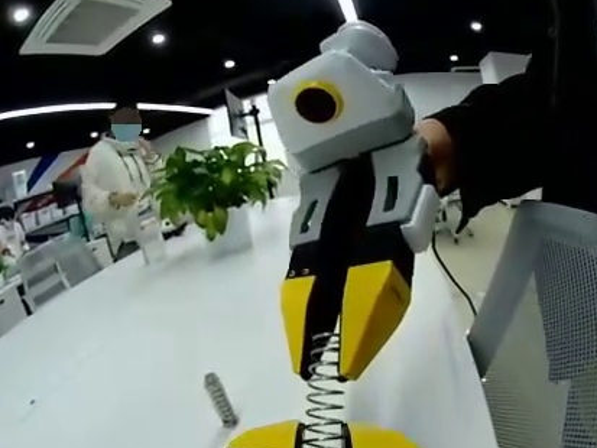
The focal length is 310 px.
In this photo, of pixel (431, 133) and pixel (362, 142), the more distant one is pixel (431, 133).
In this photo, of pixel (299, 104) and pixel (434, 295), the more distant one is pixel (434, 295).
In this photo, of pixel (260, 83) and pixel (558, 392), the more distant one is pixel (260, 83).
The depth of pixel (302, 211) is 0.183 metres.
